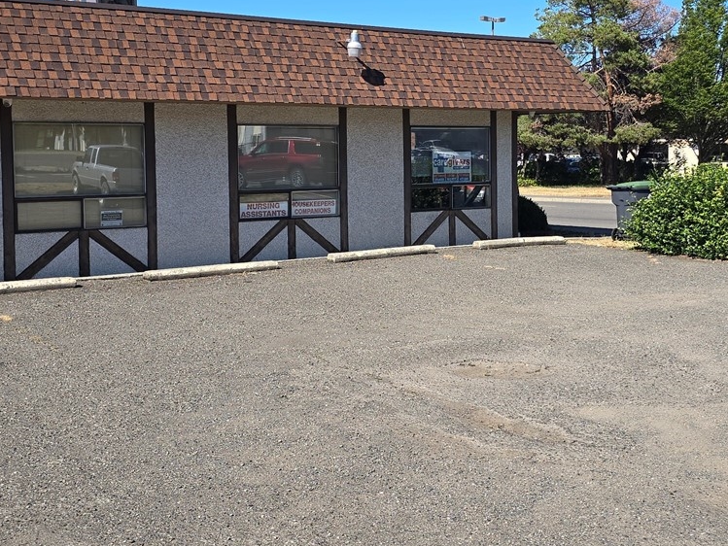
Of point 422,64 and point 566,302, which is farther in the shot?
point 422,64

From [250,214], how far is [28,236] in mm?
3164

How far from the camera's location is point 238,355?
9141 mm

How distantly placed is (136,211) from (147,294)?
2.27 metres

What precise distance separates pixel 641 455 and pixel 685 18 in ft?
144

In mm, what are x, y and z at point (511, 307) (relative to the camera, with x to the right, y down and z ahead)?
(1648, 378, 11329)

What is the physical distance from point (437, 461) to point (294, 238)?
10.1 metres

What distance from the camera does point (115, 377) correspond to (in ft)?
27.5

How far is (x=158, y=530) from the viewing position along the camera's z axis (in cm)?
506

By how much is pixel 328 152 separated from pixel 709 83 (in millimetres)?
33220

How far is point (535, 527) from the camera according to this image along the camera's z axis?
16.1 ft

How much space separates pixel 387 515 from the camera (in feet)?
16.9

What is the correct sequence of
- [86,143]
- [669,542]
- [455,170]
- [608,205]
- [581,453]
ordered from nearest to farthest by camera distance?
[669,542], [581,453], [86,143], [455,170], [608,205]

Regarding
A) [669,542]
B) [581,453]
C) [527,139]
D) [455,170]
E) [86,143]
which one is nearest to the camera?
[669,542]

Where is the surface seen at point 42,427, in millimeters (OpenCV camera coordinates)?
(-2072, 993, 6936)

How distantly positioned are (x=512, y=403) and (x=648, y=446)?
128cm

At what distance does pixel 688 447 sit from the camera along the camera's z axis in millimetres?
6141

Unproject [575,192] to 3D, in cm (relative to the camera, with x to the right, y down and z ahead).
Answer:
(878, -332, 4168)

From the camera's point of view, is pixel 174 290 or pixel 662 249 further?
pixel 662 249

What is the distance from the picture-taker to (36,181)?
13.9m

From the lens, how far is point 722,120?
149 feet

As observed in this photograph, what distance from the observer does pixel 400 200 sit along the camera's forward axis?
1683cm

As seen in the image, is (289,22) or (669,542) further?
(289,22)
